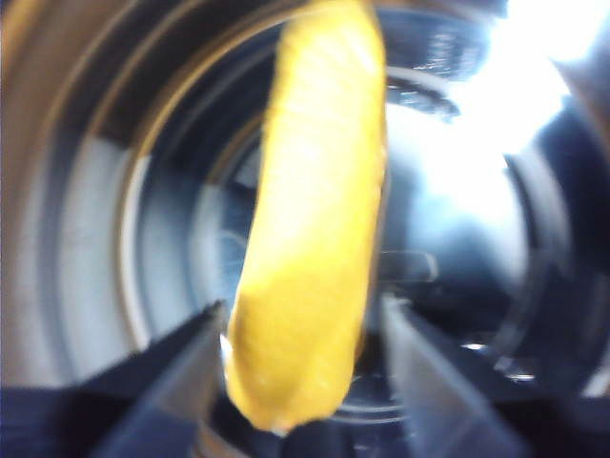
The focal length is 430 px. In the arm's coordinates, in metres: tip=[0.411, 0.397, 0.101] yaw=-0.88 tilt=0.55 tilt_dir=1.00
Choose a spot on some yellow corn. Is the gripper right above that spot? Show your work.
Yellow corn: at (310, 219)
Spot straight below the gripper: (312, 310)
Error right in the image ~ 0.002 m
Error up in the image ~ 0.026 m
Image right, in the arm's axes = (cos(yaw), sin(yaw)) = (cos(-0.88), sin(-0.88)) = (0.637, -0.771)
Image up, in the arm's axes = (-sin(yaw), cos(yaw)) = (0.771, 0.637)
Move = error right * image right + error up * image up = 0.002 * (0.637, -0.771) + 0.026 * (0.771, 0.637) = (0.021, 0.015) m
Goal = tip + move = (0.411, 0.397) + (0.021, 0.015) = (0.432, 0.412) m
Distance to move = sqrt(0.021**2 + 0.015**2) = 0.026 m
Lined up (within 0.02 m)? 0.026 >= 0.02, so no
